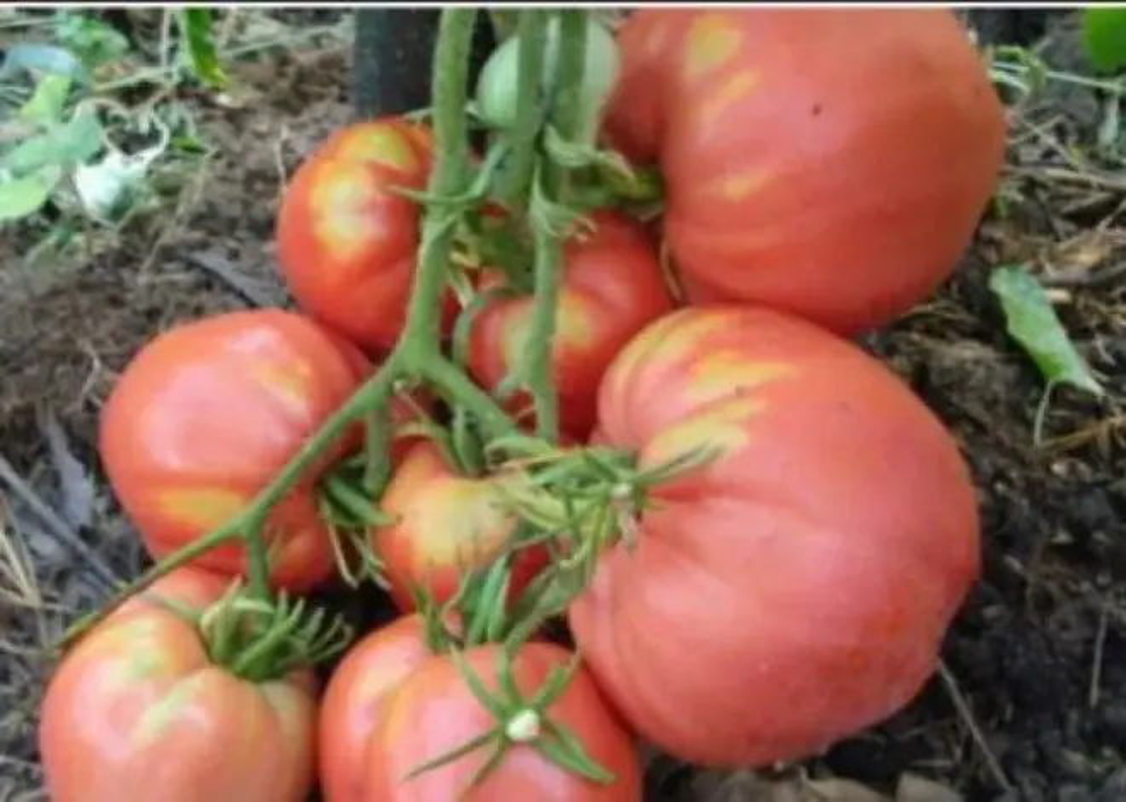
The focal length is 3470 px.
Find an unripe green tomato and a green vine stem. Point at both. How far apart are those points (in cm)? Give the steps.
Unripe green tomato: pixel (591, 82), depth ≈ 86.4 cm
Green vine stem: pixel (403, 355), depth ≈ 90.0 cm
Offset across the image ≈ 8.3 cm
Depth offset = 90.0 - 86.4 = 3.6 cm
Total distance = √(offset across the image² + depth offset²) = √(8.3² + 3.6²) = 9.0 cm
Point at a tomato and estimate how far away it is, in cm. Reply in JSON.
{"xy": [773, 541], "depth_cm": 82.9}
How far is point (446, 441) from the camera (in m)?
0.912
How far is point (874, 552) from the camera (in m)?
0.830
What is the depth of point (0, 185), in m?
1.094
